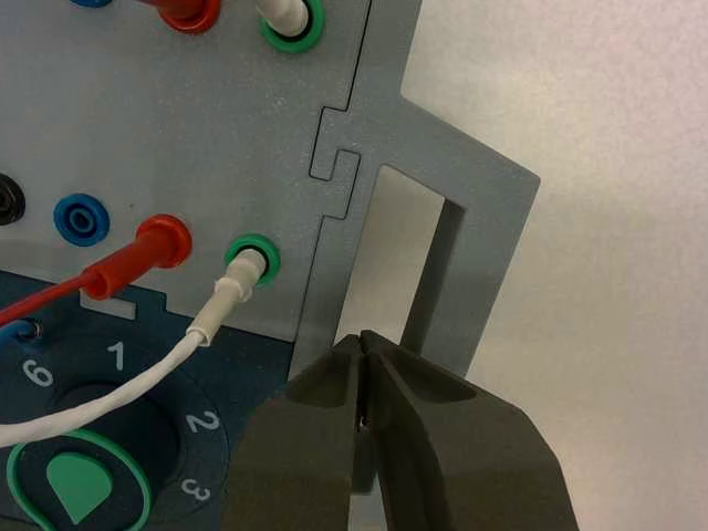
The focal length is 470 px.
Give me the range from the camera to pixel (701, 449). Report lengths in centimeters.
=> ~24.1 centimeters
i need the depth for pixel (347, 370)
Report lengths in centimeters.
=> ~10.6 centimeters
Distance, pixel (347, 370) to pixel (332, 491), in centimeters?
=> ~3.8 centimeters
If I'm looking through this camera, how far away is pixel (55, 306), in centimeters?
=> ~13.0 centimeters
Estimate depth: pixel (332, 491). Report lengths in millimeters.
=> ~69 millimeters
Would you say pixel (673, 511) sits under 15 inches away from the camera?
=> Yes
